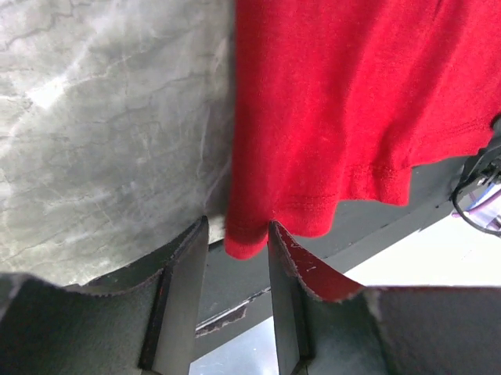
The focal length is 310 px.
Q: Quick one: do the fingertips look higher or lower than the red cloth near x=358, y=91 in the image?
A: Lower.
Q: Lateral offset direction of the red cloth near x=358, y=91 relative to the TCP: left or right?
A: Right.
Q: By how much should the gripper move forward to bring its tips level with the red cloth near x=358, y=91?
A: 4.4cm.
